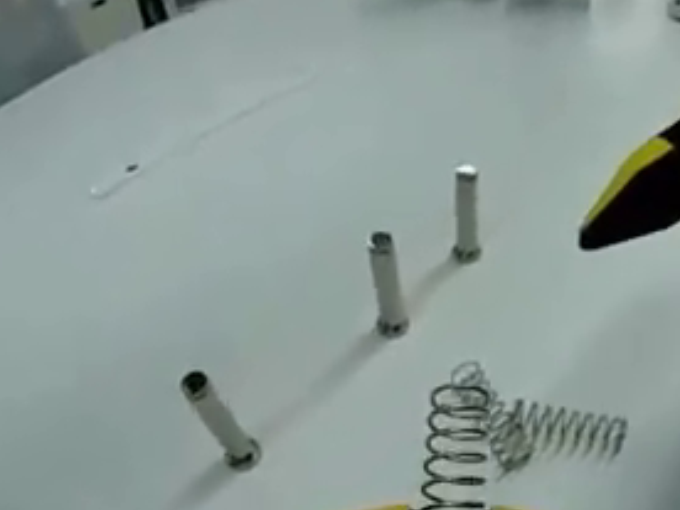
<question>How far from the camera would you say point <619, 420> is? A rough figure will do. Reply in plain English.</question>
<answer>It's about 8 in away.</answer>
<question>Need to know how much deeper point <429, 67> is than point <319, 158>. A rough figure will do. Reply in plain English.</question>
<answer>Estimated 5 in.</answer>
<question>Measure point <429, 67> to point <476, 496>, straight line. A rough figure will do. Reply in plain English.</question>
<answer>Roughly 18 in.</answer>
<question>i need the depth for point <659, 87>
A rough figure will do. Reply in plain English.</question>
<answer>I'd estimate 17 in.</answer>
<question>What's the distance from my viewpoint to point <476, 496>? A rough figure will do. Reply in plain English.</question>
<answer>Roughly 8 in.</answer>
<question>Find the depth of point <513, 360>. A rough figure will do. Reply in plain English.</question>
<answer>Point <513, 360> sits about 9 in away.</answer>
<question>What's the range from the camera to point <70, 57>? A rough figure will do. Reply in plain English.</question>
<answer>41 in, roughly.</answer>
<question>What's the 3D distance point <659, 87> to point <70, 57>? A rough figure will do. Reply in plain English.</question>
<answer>Approximately 46 in.</answer>
